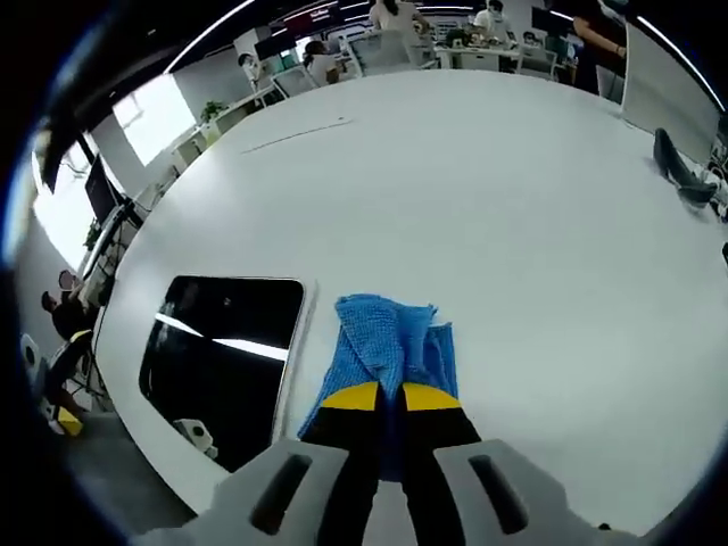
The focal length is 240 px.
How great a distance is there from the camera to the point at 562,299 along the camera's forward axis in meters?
0.125

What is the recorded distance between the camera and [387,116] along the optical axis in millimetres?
362

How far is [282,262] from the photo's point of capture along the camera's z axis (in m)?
0.198

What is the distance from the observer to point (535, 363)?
0.362 ft

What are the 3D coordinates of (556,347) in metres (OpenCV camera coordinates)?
(0.110, 0.043, 0.111)

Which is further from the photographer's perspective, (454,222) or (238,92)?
(238,92)

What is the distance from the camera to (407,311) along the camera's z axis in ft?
0.405

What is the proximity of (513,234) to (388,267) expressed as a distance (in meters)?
0.102

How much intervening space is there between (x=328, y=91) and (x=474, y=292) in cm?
95.8

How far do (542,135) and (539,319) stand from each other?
1.008 feet

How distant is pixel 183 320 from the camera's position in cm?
18.4

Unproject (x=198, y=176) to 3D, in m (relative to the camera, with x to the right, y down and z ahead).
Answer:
(-0.506, -0.283, 0.497)

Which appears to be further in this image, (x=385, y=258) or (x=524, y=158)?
(x=524, y=158)

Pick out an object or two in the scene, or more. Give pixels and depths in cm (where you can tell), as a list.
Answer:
- mirror (222, 353)
- cloth (388, 341): 11.2 cm

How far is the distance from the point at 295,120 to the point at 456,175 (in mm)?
524

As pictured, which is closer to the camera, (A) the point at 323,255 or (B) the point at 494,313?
(B) the point at 494,313

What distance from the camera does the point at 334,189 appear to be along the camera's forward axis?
0.806 ft

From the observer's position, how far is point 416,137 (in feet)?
0.940
